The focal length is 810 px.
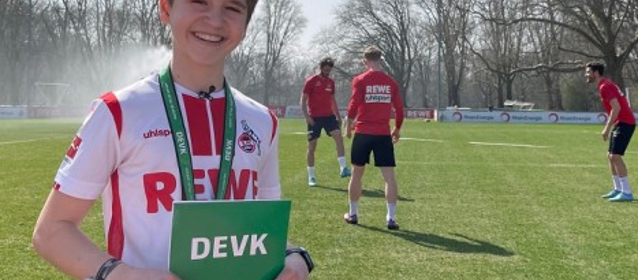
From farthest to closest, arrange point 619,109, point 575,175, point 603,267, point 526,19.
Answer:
point 526,19
point 575,175
point 619,109
point 603,267

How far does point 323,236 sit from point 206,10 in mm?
6216

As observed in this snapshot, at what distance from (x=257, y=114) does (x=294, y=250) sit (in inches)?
16.3

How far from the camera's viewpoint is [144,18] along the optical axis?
2982 inches

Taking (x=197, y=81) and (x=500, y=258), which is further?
(x=500, y=258)

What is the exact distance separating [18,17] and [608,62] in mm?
49033

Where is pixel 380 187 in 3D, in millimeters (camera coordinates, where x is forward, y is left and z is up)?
(12843, -980, -756)

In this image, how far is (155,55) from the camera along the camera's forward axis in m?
71.8

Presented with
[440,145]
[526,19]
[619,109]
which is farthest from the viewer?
[526,19]

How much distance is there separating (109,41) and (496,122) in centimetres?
4561

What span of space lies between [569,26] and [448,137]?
75.2ft

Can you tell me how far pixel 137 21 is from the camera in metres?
77.5

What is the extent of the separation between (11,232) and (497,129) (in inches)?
1181

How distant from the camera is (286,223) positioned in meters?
1.90

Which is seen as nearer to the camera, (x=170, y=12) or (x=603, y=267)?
(x=170, y=12)

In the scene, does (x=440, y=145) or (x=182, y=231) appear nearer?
(x=182, y=231)

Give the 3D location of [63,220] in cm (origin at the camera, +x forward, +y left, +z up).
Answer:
(198, 61, -19)

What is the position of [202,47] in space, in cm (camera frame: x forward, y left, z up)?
(207, 29, 24)

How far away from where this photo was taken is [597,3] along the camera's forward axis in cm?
4615

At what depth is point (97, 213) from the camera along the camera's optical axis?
31.2 ft

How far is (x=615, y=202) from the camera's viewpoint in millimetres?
10928

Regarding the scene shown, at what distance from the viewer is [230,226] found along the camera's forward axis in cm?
181

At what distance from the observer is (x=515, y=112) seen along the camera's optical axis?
4697 centimetres
